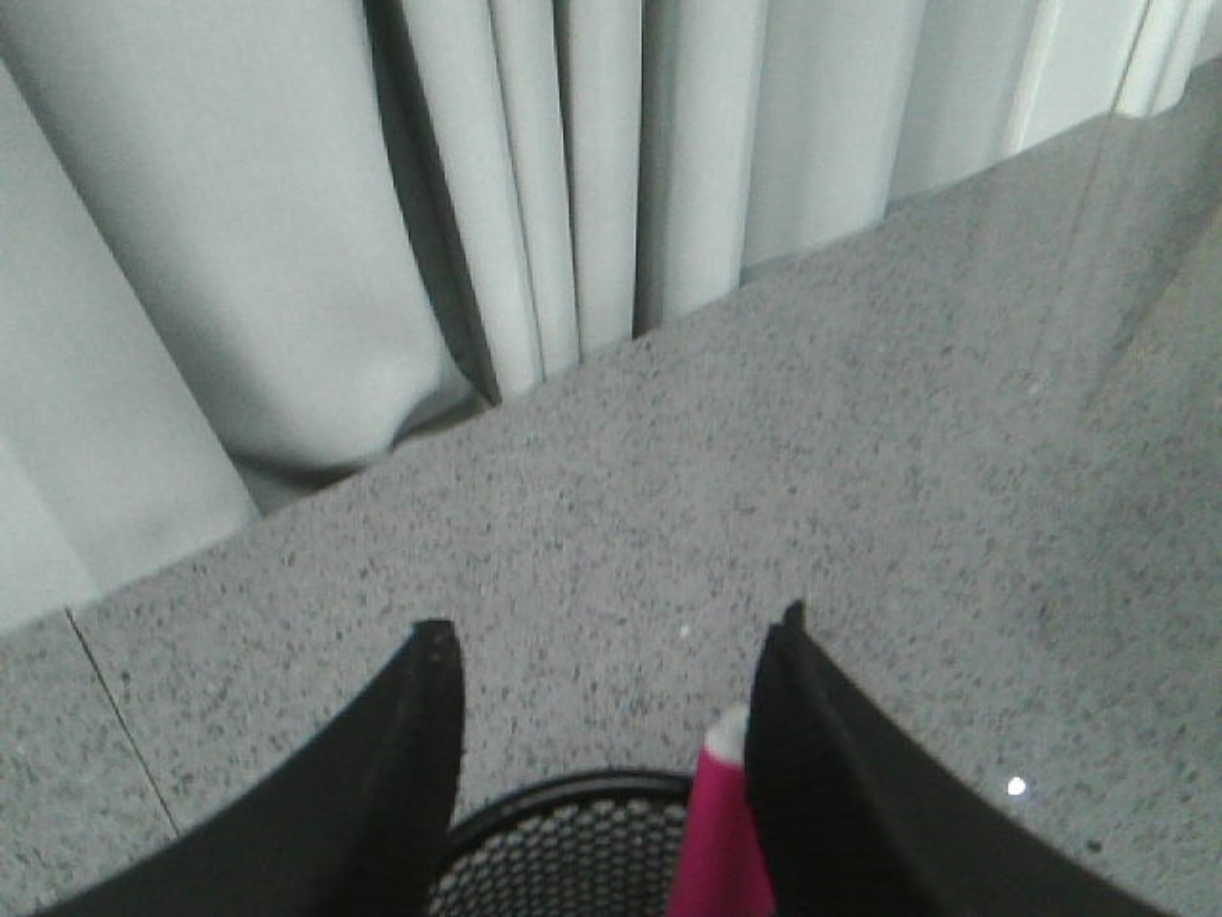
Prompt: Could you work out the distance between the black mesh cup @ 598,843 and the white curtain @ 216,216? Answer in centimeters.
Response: 24.5 cm

